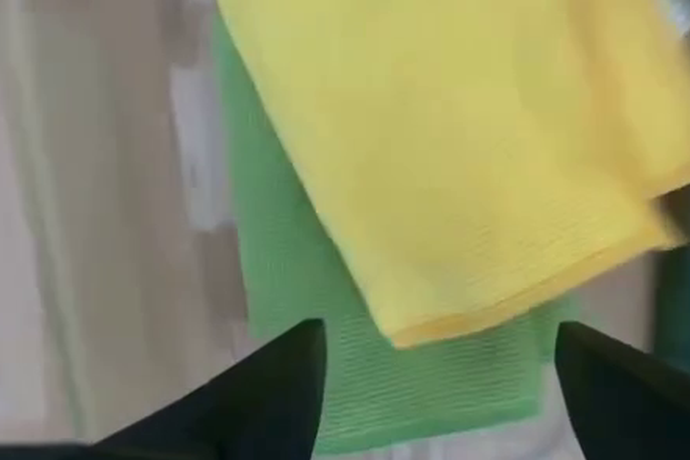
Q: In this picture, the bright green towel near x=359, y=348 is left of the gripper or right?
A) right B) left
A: B
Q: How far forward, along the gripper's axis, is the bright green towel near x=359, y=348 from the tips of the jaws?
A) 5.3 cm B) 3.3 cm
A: A
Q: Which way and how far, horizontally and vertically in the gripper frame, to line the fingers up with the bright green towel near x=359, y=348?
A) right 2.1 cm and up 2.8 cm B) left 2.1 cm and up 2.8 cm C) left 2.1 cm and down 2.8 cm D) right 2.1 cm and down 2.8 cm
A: C
